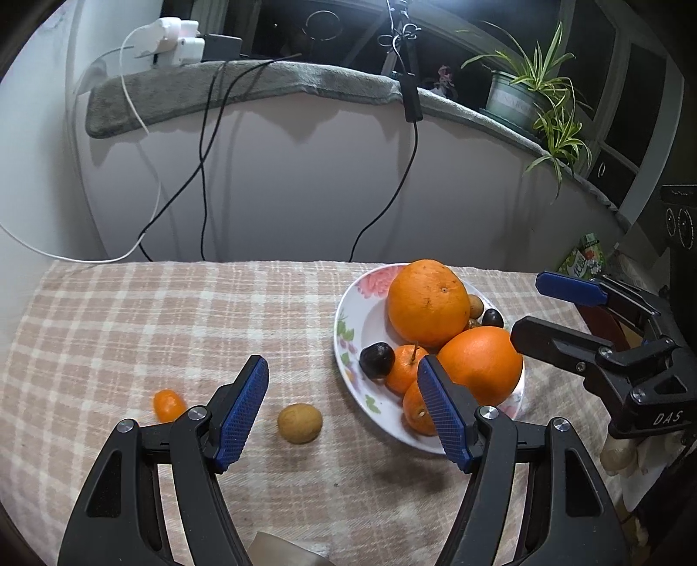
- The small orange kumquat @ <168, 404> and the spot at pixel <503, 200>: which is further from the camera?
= spot at pixel <503, 200>
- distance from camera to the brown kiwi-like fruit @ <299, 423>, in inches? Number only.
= 5.8
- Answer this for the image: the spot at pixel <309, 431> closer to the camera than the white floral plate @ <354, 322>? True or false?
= true
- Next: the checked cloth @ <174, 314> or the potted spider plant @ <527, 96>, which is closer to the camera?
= checked cloth
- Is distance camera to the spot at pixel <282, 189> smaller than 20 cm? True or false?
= false
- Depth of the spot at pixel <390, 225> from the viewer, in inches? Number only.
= 17.6
